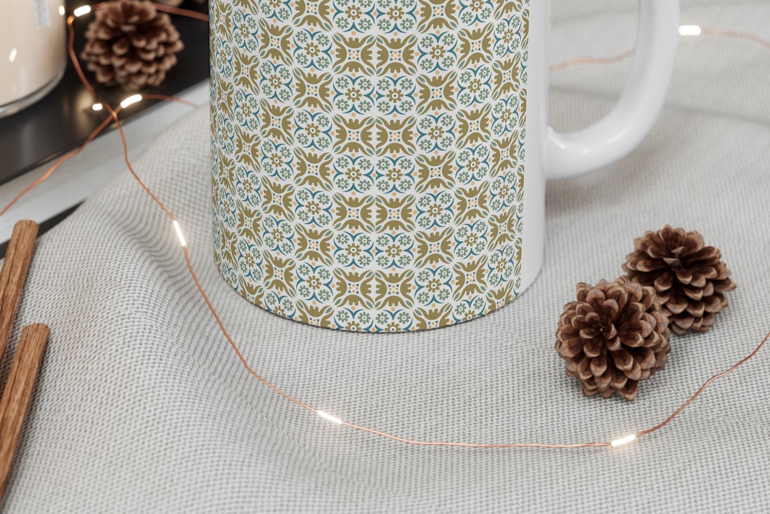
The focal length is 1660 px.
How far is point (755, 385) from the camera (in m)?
0.38
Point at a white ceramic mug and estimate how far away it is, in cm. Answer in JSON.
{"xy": [400, 80], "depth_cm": 36.5}
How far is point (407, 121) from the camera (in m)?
0.37
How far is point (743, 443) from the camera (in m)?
0.36
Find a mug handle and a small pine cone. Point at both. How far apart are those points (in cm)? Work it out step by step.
Mug handle: at (648, 37), depth ≈ 41.0 cm
Small pine cone: at (612, 337), depth ≈ 37.4 cm
Gap across the image ≈ 7.1 cm
Depth gap = 41.0 − 37.4 = 3.6 cm
Straight-line distance = √(gap across the image² + depth gap²) = √(7.1² + 3.6²) = 8.0 cm
